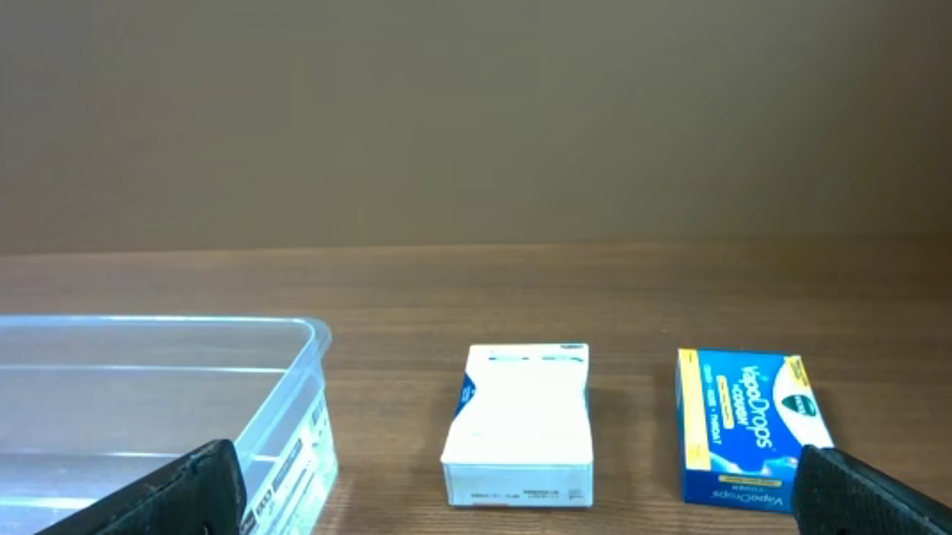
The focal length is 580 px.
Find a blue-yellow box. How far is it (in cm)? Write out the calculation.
Position in the image: (749, 426)
Opposite edges: (678, 430), (827, 430)
Size in pixels = 827 − 678 = 149 px
Actual size ≈ 8.1 cm
Depth = focal length × actual size / size in pixels = 580 × 8.1 / 149 = 31.5 cm
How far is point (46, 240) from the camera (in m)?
0.649
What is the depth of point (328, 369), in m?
0.437
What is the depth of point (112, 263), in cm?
62.7
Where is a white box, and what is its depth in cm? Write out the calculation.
Position in the image: (523, 426)
Opposite edges: (451, 426), (589, 426)
Size in pixels = 589 − 451 = 138 px
Actual size ≈ 7.7 cm
Depth = focal length × actual size / size in pixels = 580 × 7.7 / 138 = 32.4 cm
